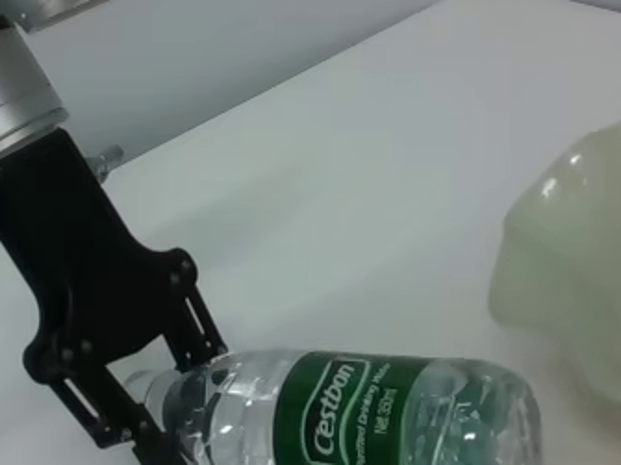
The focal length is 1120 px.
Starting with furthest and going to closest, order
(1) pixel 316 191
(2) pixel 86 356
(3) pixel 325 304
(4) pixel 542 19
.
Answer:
1. (4) pixel 542 19
2. (1) pixel 316 191
3. (3) pixel 325 304
4. (2) pixel 86 356

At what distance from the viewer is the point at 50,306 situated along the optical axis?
0.434 metres

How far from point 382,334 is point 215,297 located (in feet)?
0.400

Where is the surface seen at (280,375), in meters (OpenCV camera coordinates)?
(-0.011, 0.055, 0.430)

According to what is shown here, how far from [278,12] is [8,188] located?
480 millimetres

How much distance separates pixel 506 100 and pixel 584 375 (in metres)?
0.354

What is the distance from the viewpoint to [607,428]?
0.434 m

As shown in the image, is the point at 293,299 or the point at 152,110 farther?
the point at 152,110

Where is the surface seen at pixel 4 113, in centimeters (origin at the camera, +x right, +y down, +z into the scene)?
(-11.6, -4.5, 41.9)

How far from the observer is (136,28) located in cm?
83.4

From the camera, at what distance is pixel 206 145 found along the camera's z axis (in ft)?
2.671

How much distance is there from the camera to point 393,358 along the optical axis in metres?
0.421

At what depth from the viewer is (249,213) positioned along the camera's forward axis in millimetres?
695

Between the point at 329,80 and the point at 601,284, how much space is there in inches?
15.79

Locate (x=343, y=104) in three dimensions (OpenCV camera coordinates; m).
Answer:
(0.023, -0.090, 0.791)

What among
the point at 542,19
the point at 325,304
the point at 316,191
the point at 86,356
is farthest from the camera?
the point at 542,19

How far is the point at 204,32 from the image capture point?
853 mm

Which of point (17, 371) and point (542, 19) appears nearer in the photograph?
point (17, 371)

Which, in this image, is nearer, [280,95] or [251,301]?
[251,301]

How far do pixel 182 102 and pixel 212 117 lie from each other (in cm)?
2.8

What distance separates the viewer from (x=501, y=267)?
1.496 ft

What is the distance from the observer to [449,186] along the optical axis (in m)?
0.639

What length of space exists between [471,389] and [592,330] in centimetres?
7.4
